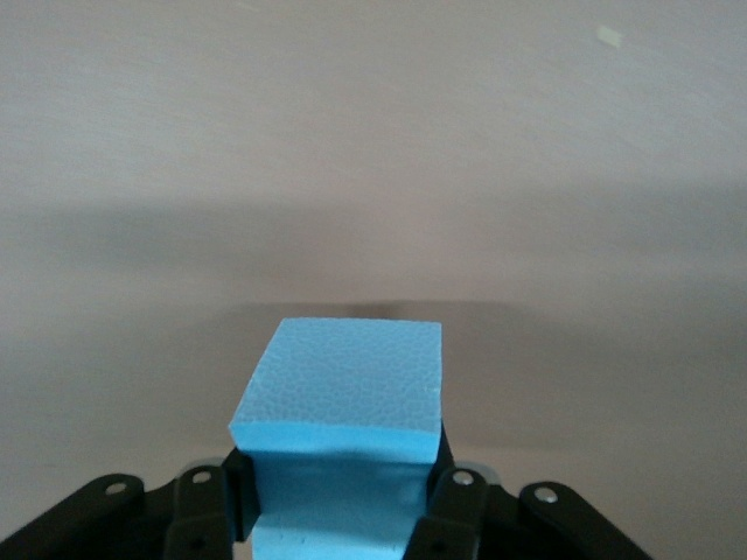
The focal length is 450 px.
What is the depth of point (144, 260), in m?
0.206
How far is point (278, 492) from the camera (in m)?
0.129
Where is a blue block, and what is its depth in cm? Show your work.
Location: (335, 420)
Edges: (234, 439), (439, 439)
Apparent size = 439 - 234 = 205 px
Real size ≈ 5.5 cm
Depth = focal length · real size / apparent size = 450 · 5.5 / 205 = 12.1 cm
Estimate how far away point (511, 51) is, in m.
0.173
